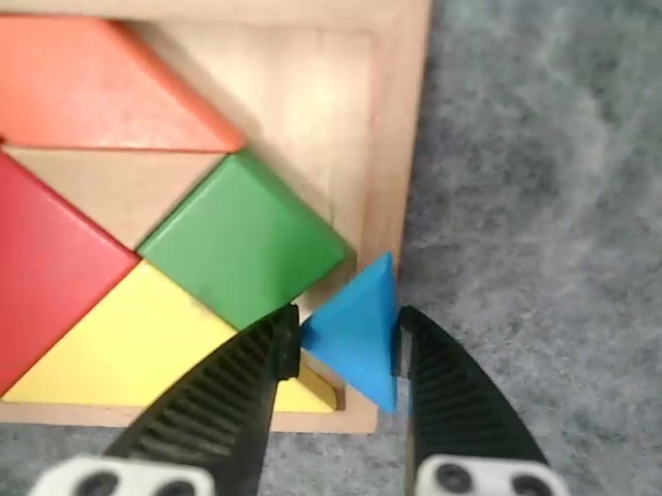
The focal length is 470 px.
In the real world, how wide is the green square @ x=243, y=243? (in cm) 3.6 centimetres.
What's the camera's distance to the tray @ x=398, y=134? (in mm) 101 millimetres.
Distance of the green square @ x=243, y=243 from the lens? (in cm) 11.1 centimetres.
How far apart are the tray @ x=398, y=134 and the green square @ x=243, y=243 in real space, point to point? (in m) 0.044 metres.
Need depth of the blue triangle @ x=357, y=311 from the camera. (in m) 0.111 metres.
